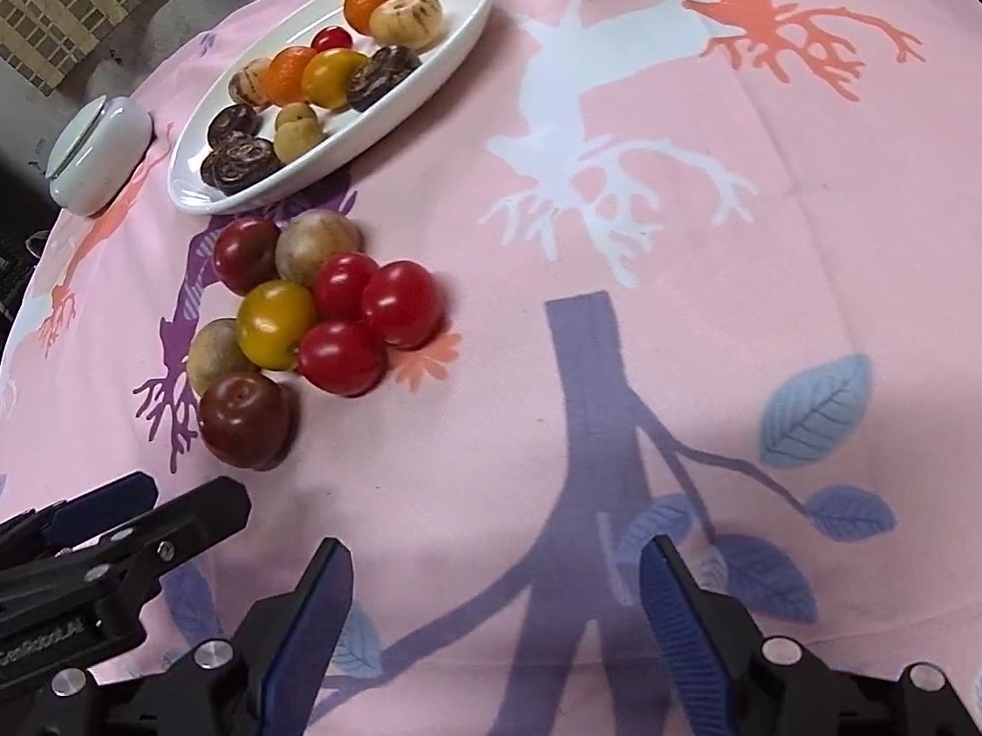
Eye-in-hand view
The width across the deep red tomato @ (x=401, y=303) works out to 32 millimetres.
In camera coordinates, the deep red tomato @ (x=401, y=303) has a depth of 190 millimetres.
